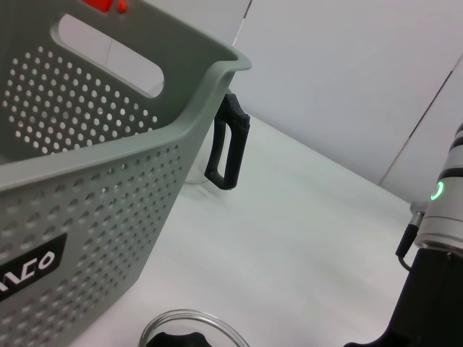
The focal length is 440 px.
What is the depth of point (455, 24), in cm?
74.6
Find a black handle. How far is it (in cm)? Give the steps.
Pixel: (230, 115)
Edges: (218, 186), (237, 99)
Size in the image = √((237 - 218)² + (186 - 99)²) = 89 px
True size ≈ 10.2 cm
Depth = focal length × true size / size in the image = 440 × 10.2 / 89 = 50.4 cm
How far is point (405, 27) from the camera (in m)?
0.774
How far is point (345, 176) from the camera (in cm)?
81.5
